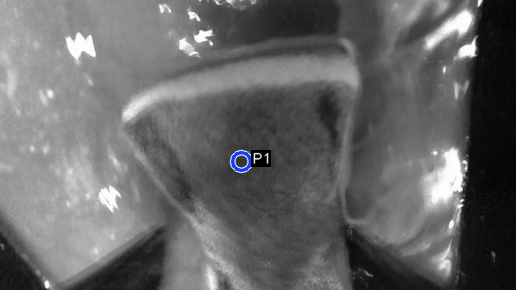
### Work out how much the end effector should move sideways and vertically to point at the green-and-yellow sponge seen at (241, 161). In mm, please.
4 left and 32 up

